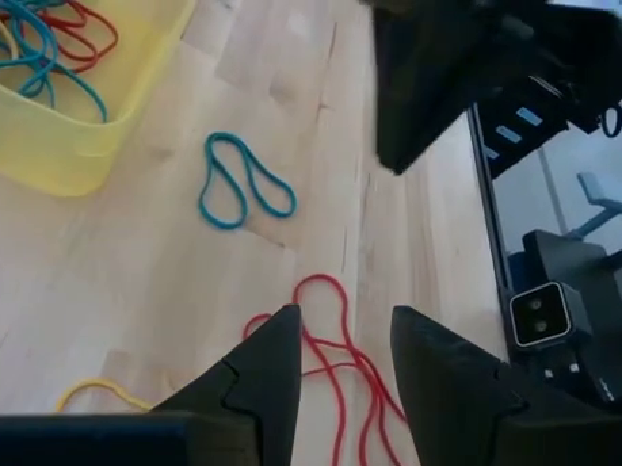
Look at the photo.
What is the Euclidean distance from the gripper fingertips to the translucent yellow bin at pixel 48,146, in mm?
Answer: 164 mm
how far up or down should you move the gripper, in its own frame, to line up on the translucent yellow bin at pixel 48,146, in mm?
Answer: 32 mm up
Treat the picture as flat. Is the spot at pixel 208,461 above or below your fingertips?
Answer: below
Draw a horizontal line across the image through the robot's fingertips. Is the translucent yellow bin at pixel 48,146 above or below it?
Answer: above
